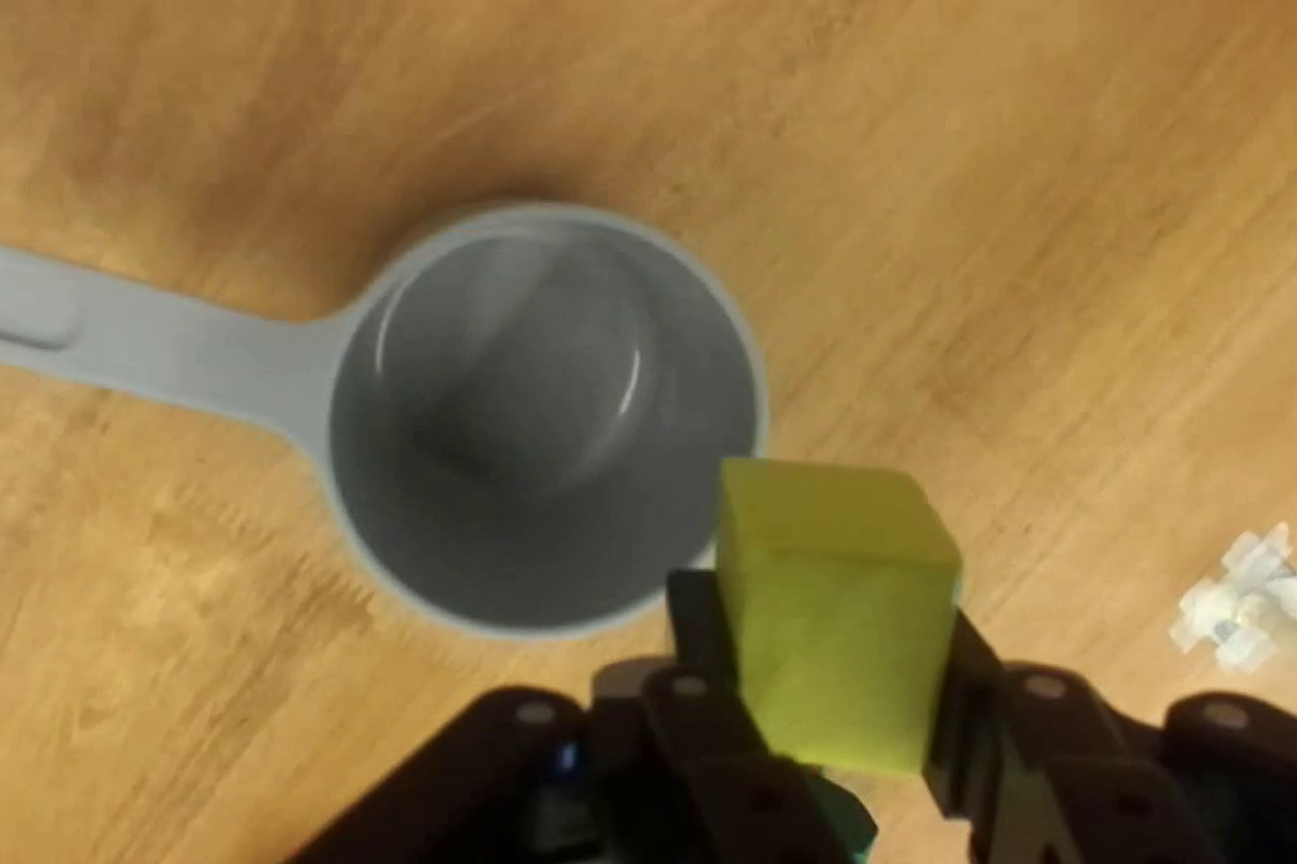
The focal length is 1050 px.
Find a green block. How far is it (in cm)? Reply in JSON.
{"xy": [840, 567], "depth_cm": 13.6}
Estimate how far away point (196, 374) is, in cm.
17.8
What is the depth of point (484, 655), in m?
0.281
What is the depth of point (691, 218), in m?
0.247
